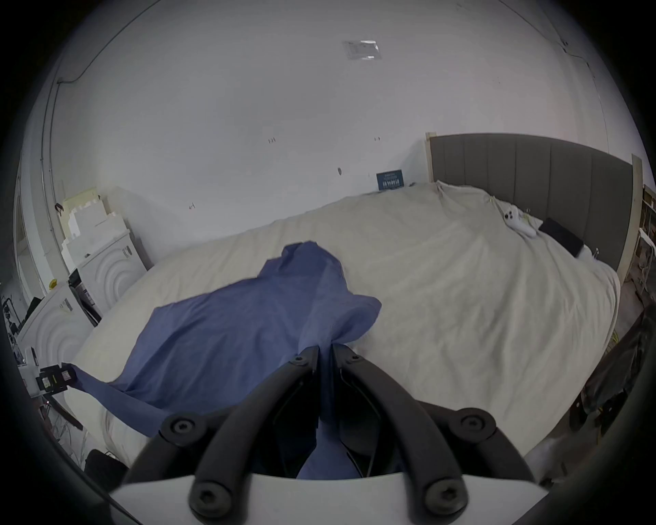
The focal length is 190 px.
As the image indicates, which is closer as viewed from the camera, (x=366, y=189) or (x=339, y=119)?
(x=339, y=119)

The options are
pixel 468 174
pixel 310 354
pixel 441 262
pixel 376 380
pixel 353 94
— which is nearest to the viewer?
pixel 376 380

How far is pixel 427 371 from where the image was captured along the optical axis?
21.4 centimetres

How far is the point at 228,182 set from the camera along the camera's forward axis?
101.9 centimetres

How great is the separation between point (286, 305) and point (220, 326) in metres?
0.160

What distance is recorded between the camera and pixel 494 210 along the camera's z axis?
0.509 m

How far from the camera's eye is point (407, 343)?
0.856 ft

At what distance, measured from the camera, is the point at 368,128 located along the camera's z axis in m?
0.965

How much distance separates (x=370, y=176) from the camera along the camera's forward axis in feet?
3.635

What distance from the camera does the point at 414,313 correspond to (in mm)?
304

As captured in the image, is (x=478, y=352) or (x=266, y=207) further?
(x=266, y=207)

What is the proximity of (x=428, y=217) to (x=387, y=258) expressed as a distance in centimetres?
27.4

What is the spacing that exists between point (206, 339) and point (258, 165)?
3.275 ft

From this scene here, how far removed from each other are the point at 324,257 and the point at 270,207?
792 mm

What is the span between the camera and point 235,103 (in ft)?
2.606

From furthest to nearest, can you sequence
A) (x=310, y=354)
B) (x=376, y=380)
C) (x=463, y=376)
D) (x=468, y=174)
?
(x=468, y=174) > (x=463, y=376) > (x=310, y=354) > (x=376, y=380)

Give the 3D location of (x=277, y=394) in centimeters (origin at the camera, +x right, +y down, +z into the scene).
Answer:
(-1.9, 4.9, 6.0)

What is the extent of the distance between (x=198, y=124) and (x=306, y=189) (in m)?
0.829

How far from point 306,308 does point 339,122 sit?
107.2 cm

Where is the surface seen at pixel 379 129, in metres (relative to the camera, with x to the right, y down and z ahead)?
(0.307, -0.803, 0.971)

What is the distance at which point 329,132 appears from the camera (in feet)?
3.157

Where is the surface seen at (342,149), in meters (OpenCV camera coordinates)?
(0.086, -0.663, 1.017)

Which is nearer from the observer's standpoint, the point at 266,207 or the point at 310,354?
the point at 310,354
